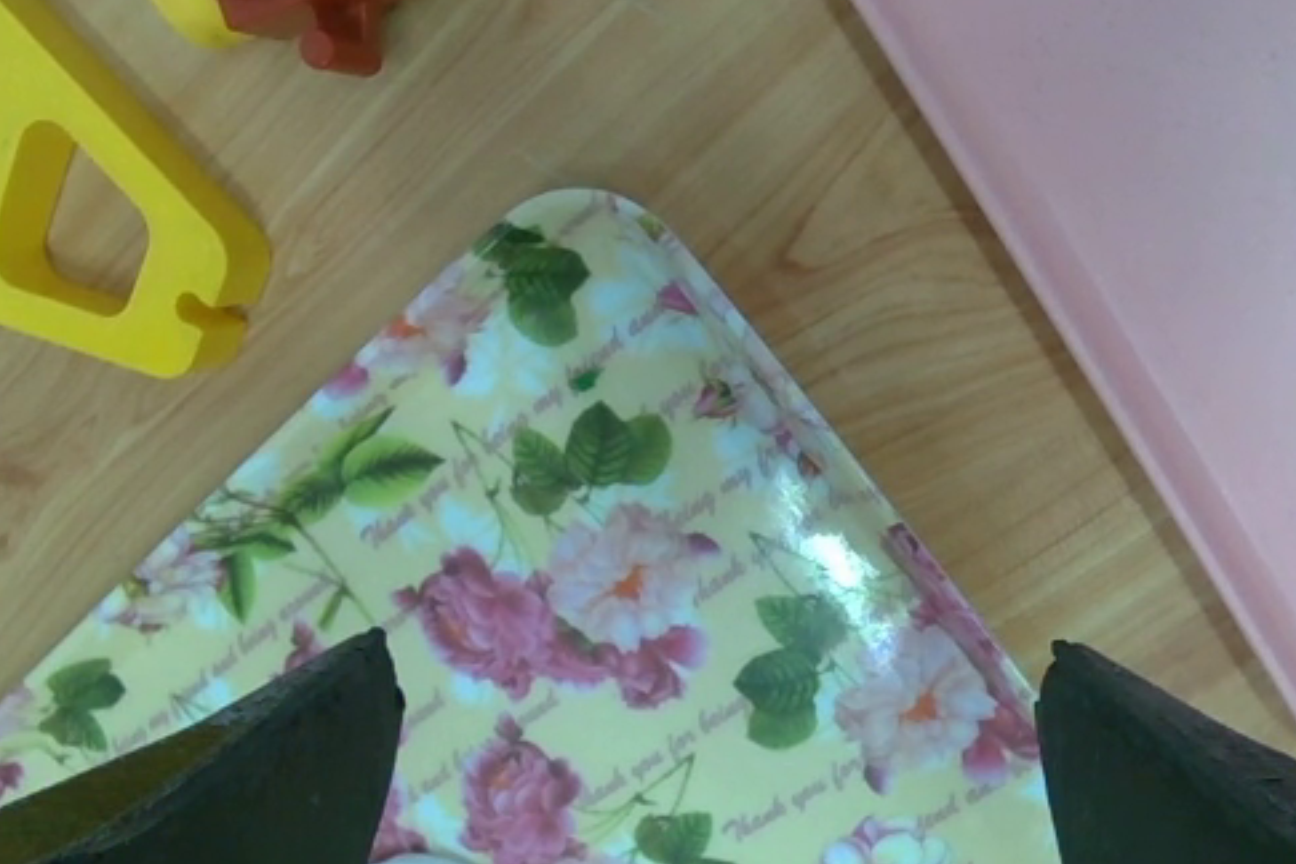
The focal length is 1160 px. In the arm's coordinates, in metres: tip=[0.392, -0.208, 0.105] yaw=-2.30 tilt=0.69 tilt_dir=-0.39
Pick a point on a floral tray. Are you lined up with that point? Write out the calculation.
Floral tray: at (718, 742)
Going straight down, the gripper lands at: (828, 514)
Error right in the picture ≈ -0.022 m
Error up in the picture ≈ -0.052 m
Picture right, in the arm's axes = (cos(yaw), sin(yaw)) = (cos(-2.30), sin(-2.30)) = (-0.666, -0.746)
Picture up, in the arm's axes = (-sin(yaw), cos(yaw)) = (0.746, -0.666)
Move = error right × picture right + error up × picture up = -0.022 × (-0.666, -0.746) + (-0.052) × (0.746, -0.666) = (-0.024, 0.051) m
Goal = tip + move = (0.392, -0.208) + (-0.024, 0.051) = (0.368, -0.157) m
Length of the move = √((-0.024)² + 0.051²) = 0.056 m
Lined up (within 0.02 m)? 0.056 ≥ 0.02, so no
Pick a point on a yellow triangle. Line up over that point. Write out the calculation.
Yellow triangle: at (36, 102)
Going straight down, the gripper lands at: (828, 514)
Error right in the picture ≈ -0.161 m
Error up in the picture ≈ 0.077 m
Picture right, in the arm's axes = (cos(yaw), sin(yaw)) = (cos(-2.30), sin(-2.30)) = (-0.666, -0.746)
Picture up, in the arm's axes = (-sin(yaw), cos(yaw)) = (0.746, -0.666)
Move = error right × picture right + error up × picture up = -0.161 × (-0.666, -0.746) + 0.077 × (0.746, -0.666) = (0.165, 0.069) m
Goal = tip + move = (0.392, -0.208) + (0.165, 0.069) = (0.557, -0.139) m
Length of the move = √(0.165² + 0.069²) = 0.179 m
Lined up already (within 0.02 m)? 0.179 ≥ 0.02, so no
